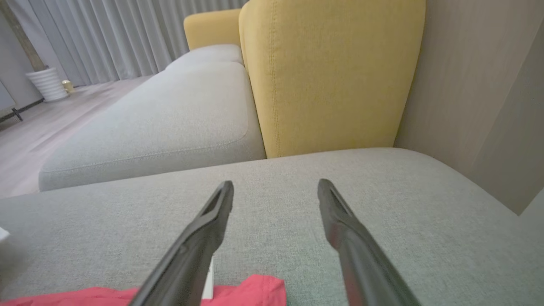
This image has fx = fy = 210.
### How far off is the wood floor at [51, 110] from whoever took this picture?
217.6 centimetres, roughly.

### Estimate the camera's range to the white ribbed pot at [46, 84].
Somewhere near 241.7 centimetres.

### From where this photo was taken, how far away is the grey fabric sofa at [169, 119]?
55.6 centimetres, roughly.

